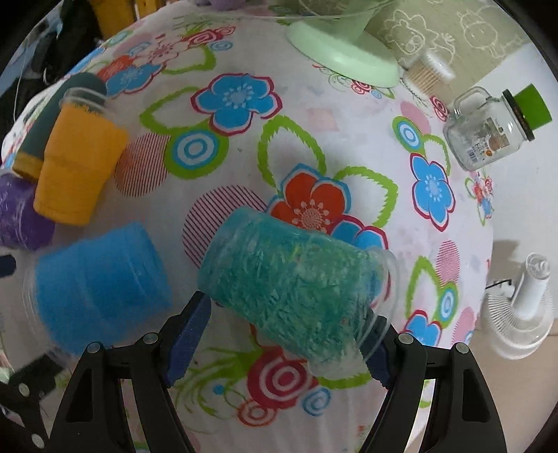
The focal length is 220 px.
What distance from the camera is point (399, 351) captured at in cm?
6.2

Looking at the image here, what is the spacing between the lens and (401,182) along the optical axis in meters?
0.178

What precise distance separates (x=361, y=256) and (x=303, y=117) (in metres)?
0.143

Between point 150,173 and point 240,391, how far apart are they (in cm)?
17.5

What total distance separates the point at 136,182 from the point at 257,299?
0.129 m

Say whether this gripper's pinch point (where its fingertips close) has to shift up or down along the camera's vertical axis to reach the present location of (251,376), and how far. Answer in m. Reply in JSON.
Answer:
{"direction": "down", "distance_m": 0.061}

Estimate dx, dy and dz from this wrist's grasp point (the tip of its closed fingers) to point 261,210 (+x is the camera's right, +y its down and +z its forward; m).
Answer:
(-0.012, -0.055, 0.019)

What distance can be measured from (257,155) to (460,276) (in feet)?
0.839

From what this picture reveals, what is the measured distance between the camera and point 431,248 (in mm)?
175

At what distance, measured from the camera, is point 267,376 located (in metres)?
0.130

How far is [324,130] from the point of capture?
0.170m

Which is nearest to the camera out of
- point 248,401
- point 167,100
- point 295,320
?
point 295,320

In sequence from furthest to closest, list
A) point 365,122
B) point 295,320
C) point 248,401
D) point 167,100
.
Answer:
point 365,122
point 167,100
point 248,401
point 295,320

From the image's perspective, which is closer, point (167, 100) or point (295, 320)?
point (295, 320)

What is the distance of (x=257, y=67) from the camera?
0.560ft

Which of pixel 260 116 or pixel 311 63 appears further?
pixel 311 63

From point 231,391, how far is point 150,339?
0.094 meters

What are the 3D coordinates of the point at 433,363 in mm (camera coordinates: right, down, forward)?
(57, 46, 53)

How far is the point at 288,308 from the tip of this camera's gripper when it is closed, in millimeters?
50

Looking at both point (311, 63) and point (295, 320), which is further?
point (311, 63)

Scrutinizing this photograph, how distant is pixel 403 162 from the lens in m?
0.184

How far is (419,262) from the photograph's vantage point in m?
0.169

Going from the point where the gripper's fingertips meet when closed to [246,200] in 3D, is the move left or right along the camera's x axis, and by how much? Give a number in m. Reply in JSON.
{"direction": "left", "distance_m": 0.023}

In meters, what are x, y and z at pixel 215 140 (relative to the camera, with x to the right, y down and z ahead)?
(-0.048, -0.076, 0.149)

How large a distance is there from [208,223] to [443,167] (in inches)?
10.83

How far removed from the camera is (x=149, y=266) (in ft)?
0.286

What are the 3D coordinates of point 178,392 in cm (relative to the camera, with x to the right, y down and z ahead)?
(-7.3, 11.4, 11.6)
